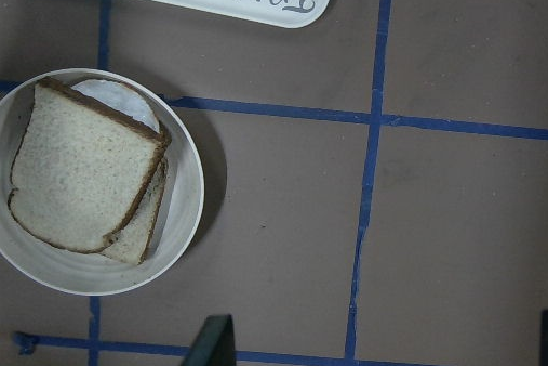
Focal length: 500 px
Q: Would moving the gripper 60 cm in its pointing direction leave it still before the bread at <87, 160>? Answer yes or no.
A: No
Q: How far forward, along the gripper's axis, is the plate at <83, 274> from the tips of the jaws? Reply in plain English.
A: Something like 28.6 cm.
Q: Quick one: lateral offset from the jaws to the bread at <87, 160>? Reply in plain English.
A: Maybe 22.6 cm to the left.
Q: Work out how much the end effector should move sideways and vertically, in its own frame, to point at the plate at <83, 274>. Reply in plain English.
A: Shift 25.2 cm to the left and 9.5 cm down.
